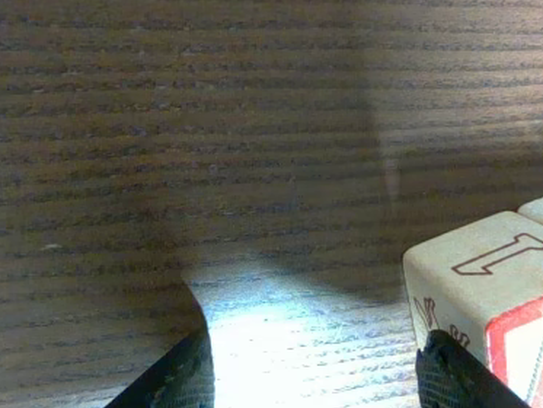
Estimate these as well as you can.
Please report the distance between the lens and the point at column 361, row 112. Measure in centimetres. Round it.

9

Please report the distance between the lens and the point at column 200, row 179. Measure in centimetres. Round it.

9

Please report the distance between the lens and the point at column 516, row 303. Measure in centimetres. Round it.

8

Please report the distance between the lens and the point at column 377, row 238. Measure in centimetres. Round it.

10

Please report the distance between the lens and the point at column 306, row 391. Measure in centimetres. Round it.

11

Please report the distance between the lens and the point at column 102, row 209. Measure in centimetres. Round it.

9

